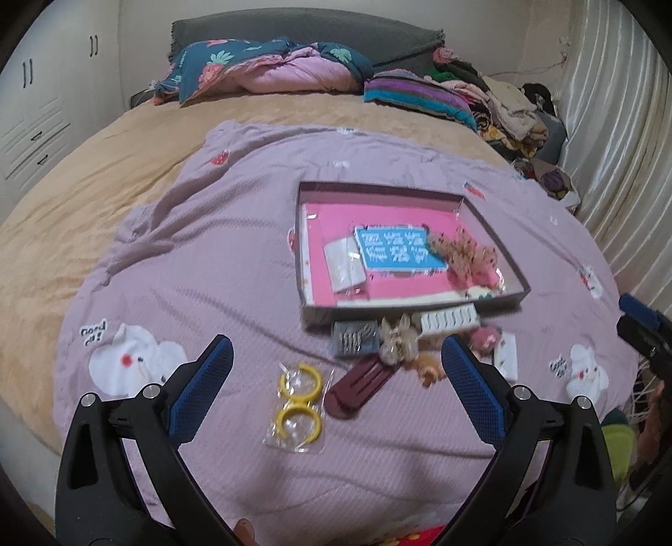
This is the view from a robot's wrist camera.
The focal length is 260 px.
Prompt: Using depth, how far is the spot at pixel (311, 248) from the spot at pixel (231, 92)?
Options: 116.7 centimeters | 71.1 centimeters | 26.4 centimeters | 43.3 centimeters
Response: 116.7 centimeters

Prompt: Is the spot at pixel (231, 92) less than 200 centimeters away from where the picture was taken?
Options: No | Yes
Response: Yes

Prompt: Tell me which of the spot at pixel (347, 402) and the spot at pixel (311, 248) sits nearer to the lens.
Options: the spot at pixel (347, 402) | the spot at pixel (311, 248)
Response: the spot at pixel (347, 402)

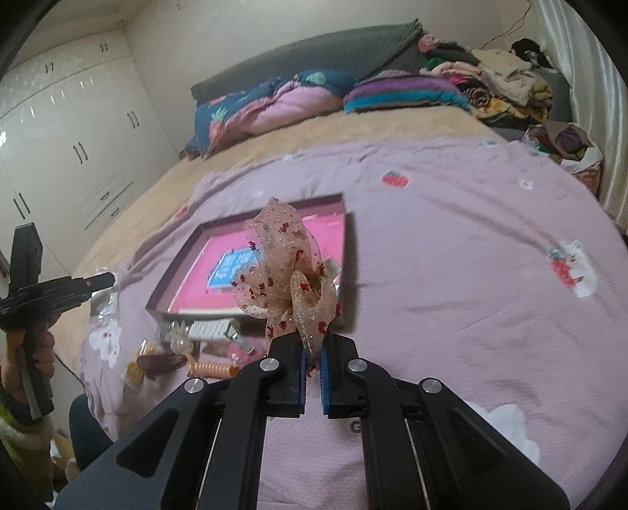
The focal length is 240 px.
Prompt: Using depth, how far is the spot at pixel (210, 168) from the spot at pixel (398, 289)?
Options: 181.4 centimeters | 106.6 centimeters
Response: 106.6 centimeters

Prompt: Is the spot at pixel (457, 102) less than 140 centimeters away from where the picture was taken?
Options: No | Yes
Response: Yes

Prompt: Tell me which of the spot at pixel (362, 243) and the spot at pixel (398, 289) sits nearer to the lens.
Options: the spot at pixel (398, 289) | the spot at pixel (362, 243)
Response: the spot at pixel (398, 289)

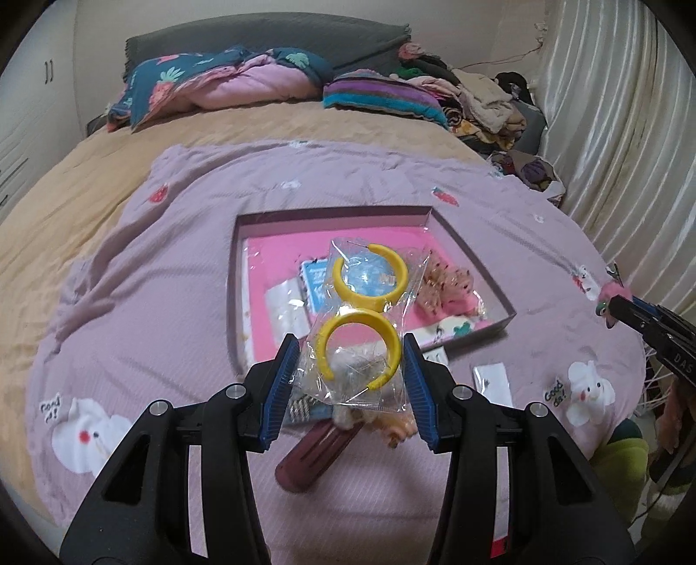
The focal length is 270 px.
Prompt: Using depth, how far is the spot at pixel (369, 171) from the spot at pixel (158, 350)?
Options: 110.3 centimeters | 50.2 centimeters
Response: 50.2 centimeters

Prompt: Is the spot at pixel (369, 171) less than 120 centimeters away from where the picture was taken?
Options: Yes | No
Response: Yes

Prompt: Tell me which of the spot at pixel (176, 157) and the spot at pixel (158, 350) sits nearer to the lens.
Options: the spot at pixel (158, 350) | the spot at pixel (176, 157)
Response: the spot at pixel (158, 350)

